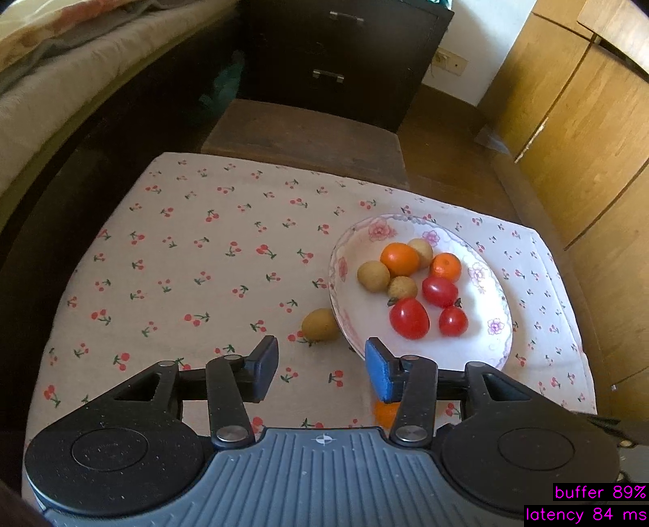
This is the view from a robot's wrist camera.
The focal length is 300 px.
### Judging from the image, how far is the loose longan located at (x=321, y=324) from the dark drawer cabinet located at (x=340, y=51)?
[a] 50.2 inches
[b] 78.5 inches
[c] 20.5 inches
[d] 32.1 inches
d

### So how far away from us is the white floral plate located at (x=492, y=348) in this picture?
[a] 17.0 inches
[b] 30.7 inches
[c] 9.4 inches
c

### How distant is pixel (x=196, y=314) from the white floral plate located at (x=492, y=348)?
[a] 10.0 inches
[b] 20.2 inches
a

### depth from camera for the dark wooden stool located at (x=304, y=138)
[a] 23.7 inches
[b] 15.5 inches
b

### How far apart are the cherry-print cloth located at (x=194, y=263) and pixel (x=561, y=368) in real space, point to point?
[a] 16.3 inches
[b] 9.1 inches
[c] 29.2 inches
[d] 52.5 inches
a

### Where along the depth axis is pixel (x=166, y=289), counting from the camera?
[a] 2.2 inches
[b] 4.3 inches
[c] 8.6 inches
c

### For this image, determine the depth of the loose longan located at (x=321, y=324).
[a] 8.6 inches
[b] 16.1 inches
a

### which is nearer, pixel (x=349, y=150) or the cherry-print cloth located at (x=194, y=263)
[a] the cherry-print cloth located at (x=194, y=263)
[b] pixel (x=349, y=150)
a

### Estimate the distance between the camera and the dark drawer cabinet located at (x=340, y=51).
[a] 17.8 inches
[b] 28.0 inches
b

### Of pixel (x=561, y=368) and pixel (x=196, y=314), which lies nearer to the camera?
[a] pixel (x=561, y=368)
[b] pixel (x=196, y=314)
b

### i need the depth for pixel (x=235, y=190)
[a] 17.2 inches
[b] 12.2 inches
b

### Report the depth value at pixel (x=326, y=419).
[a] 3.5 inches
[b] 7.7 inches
b

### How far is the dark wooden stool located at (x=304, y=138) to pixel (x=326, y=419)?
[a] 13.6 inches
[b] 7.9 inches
a

